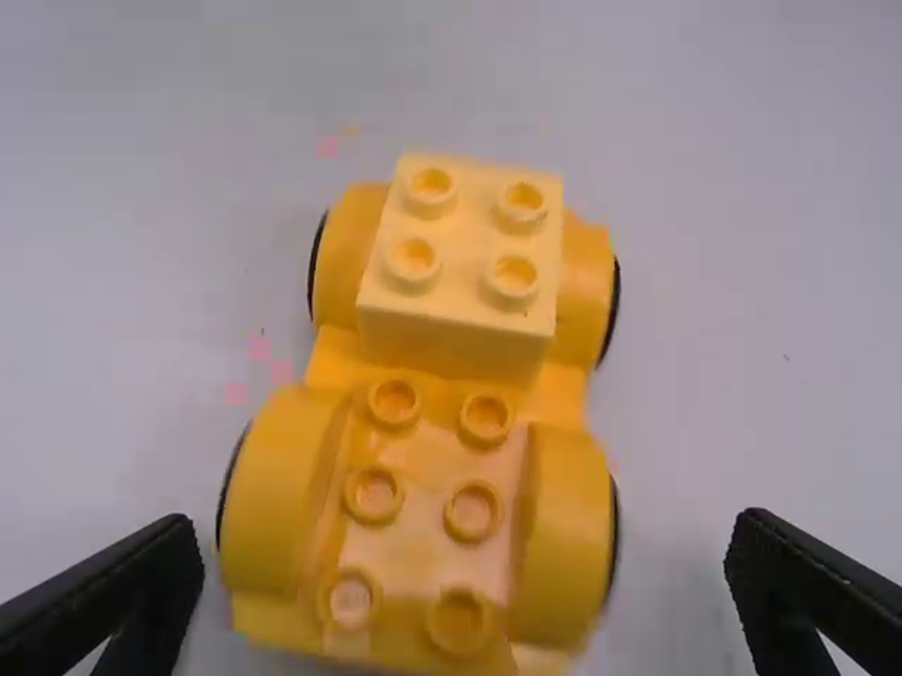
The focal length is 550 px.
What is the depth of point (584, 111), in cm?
17.6
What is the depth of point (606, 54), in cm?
19.3
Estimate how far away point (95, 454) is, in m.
0.11
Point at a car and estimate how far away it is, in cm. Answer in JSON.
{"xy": [434, 535], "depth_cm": 8.5}
